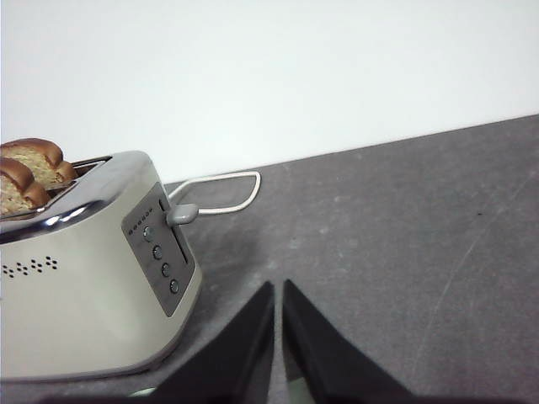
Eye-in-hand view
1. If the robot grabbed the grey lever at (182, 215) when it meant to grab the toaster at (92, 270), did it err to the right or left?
Right
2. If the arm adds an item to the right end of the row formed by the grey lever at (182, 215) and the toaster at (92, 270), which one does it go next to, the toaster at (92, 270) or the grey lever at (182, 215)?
The grey lever
